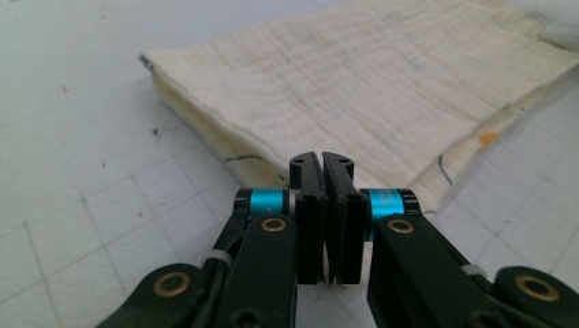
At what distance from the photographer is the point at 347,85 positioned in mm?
186

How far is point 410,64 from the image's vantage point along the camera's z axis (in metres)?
0.209

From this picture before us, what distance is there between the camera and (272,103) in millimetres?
167

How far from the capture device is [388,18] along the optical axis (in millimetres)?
232

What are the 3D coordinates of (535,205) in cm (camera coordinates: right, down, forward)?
(12.6, 2.1, 15.1)

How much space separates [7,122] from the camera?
0.138m

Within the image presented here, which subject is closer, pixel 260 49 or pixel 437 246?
pixel 437 246

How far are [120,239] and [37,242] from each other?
0.029 m

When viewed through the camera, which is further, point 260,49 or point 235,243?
point 260,49

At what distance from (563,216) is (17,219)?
246mm

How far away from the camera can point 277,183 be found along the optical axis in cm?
11.8

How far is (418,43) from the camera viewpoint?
0.747ft

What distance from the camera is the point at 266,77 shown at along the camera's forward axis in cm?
17.5

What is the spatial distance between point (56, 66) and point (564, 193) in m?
0.286

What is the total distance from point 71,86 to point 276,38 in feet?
0.390

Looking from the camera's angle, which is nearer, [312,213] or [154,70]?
[312,213]

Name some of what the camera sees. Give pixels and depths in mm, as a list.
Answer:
- cloth [381, 75]: 198 mm

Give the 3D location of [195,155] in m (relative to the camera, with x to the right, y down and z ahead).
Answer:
(-0.045, -0.004, 0.141)
